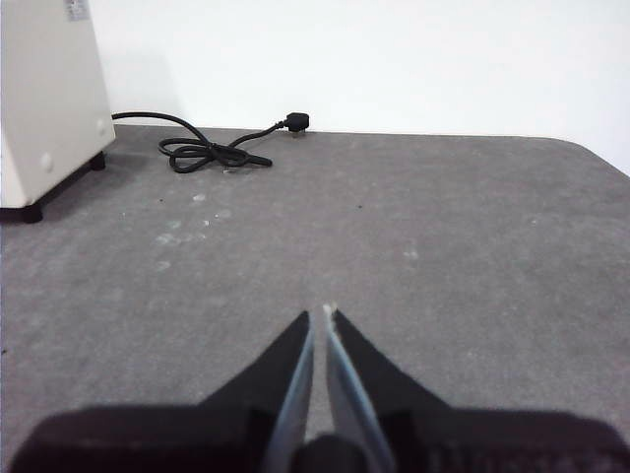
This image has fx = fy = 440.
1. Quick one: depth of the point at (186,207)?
About 19.2 inches.
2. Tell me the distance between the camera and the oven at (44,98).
About 17.0 inches.
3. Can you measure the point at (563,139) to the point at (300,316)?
About 30.4 inches.
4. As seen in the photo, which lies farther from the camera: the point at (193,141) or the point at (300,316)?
The point at (193,141).
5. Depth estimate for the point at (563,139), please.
About 29.7 inches.
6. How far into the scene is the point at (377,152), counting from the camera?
About 26.4 inches.
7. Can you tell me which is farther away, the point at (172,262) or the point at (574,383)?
The point at (172,262).
